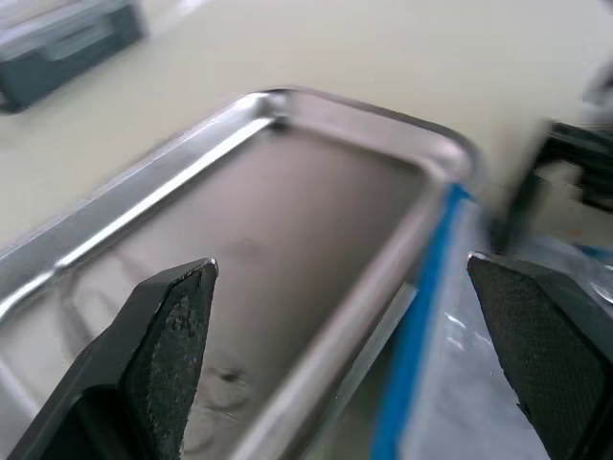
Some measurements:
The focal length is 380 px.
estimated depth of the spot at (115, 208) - 233 millimeters
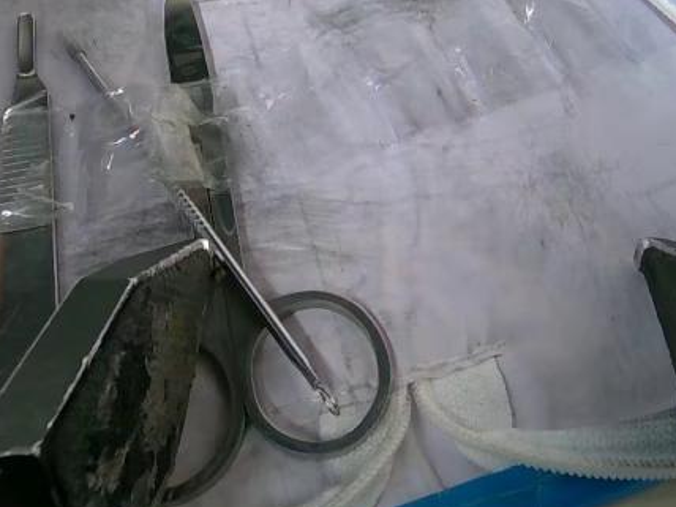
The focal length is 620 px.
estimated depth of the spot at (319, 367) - 100 millimeters
